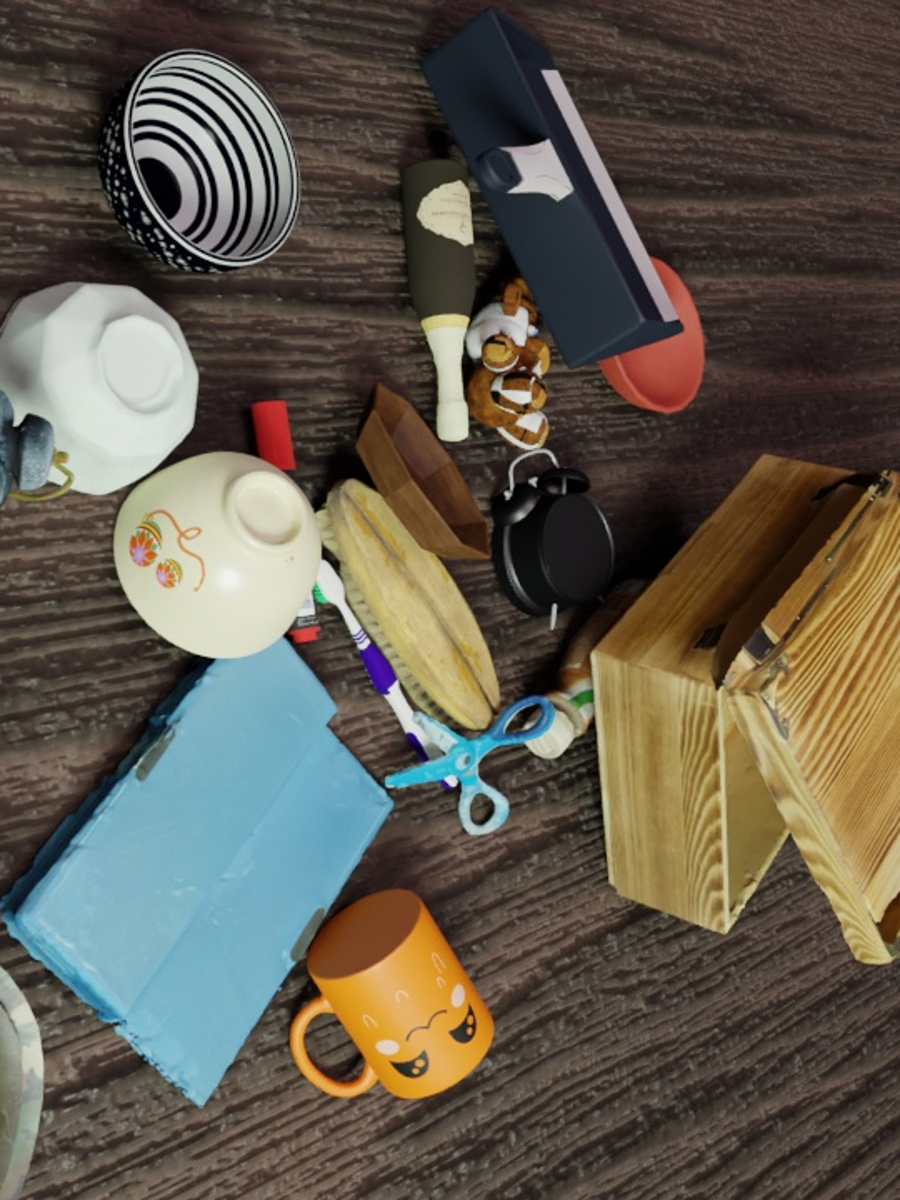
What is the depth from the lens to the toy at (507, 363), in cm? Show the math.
Edges: (517, 277), (517, 448)
Real span across the view ≈ 11.8 cm
Span in the image = 448 - 277 = 171 px
Focal length ≈ 1530 px
Distance from the camera = focal length * real span / span in the image = 1530 * 11.8 / 171 = 105.6 cm
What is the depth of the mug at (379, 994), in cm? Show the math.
Edges: (402, 889), (402, 1098)
Real span across the view ≈ 12.5 cm
Span in the image = 1098 - 889 = 209 px
Distance from the camera = focal length * real span / span in the image = 1530 * 12.5 / 209 = 91.5 cm
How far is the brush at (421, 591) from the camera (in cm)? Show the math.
Edges: (333, 487), (488, 728)
Real span across the view ≈ 18.2 cm
Span in the image = sqrt((488 - 333)^2 + (728 - 487)^2) = 287 px
Distance from the camera = focal length * real span / span in the image = 1530 * 18.2 / 287 = 97.0 cm
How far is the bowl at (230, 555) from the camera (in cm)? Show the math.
Edges: (113, 551), (322, 551)
Real span across the view ≈ 11.6 cm
Span in the image = 322 - 113 = 209 px
Distance from the camera = focal length * real span / span in the image = 1530 * 11.6 / 209 = 84.9 cm
